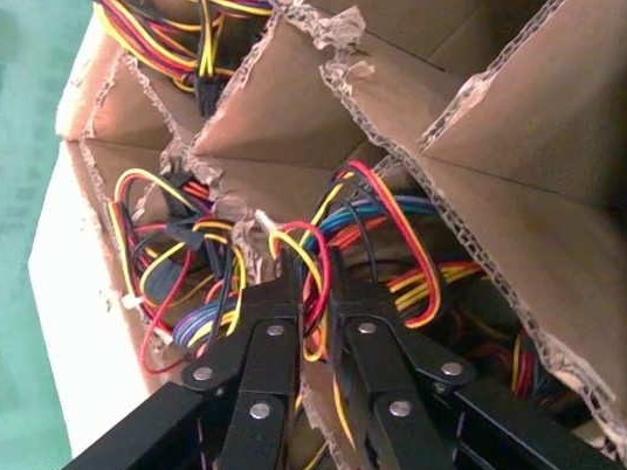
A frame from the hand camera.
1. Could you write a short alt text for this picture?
A black robotic gripper reaches into a divided cardboard box filled with bundles of colorful wires.
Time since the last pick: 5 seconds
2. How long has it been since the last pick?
5 seconds
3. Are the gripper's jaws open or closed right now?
Nearly closed, around some wires
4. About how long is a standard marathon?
About 42 kilometers (26.2 miles)
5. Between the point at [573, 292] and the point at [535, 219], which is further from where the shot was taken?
the point at [535, 219]
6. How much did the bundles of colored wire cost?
Can't tell from the photo
